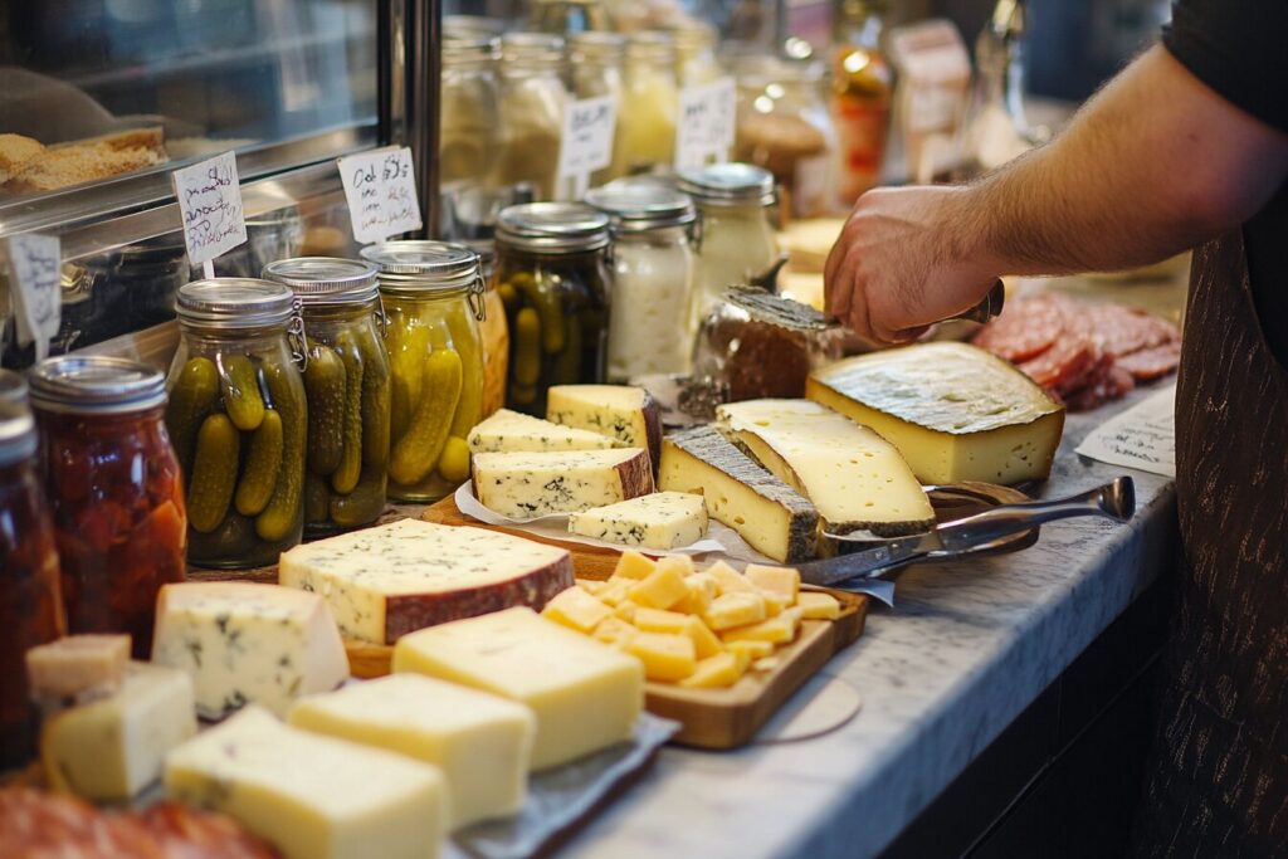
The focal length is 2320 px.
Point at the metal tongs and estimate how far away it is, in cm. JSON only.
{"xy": [972, 533], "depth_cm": 139.7}
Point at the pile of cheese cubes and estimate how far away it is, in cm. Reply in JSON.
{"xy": [693, 615], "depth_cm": 127.8}
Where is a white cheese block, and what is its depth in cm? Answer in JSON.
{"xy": [421, 576], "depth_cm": 130.2}
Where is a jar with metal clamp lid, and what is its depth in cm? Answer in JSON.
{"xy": [242, 419], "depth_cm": 135.2}
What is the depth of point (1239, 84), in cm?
120.8
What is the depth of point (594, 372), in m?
1.69
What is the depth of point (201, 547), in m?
1.39
